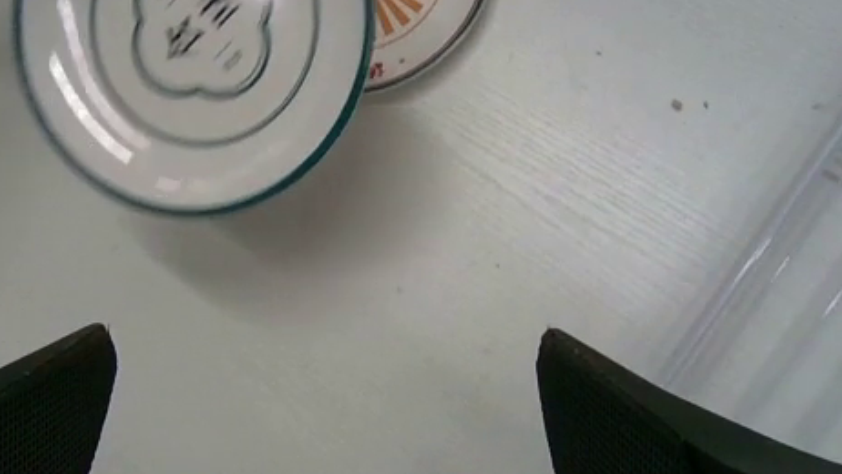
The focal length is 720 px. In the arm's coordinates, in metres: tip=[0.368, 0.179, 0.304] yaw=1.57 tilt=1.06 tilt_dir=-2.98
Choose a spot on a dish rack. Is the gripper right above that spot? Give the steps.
Dish rack: at (811, 349)
Spot straight below the gripper: (479, 363)
Gap right in the picture ≈ 0.180 m
Gap up in the picture ≈ 0.009 m
Picture right, in the arm's axes = (cos(yaw), sin(yaw)) = (cos(1.57), sin(1.57)) = (0.001, 1.000)
Picture up, in the arm's axes = (-sin(yaw), cos(yaw)) = (-1.000, 0.001)
Move = gap right · picture right + gap up · picture up = 0.180 · (0.001, 1.000) + 0.009 · (-1.000, 0.001) = (-0.009, 0.180) m
Goal = tip + move = (0.368, 0.179) + (-0.009, 0.180) = (0.359, 0.359) m
Length of the move = √((-0.009)² + 0.180²) = 0.180 m
Lined up (within 0.02 m)? 0.180 ≥ 0.02, so no
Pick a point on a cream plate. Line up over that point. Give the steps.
Cream plate: at (195, 81)
Spot straight below the gripper: (479, 363)
Gap right in the picture ≈ -0.117 m
Gap up in the picture ≈ 0.131 m
Picture right, in the arm's axes = (cos(yaw), sin(yaw)) = (cos(1.57), sin(1.57)) = (0.001, 1.000)
Picture up, in the arm's axes = (-sin(yaw), cos(yaw)) = (-1.000, 0.001)
Move = gap right · picture right + gap up · picture up = -0.117 · (0.001, 1.000) + 0.131 · (-1.000, 0.001) = (-0.131, -0.117) m
Goal = tip + move = (0.368, 0.179) + (-0.131, -0.117) = (0.237, 0.062) m
Length of the move = √((-0.131)² + (-0.117)²) = 0.176 m
Lined up before the move (within 0.02 m)? 0.176 ≥ 0.02, so no
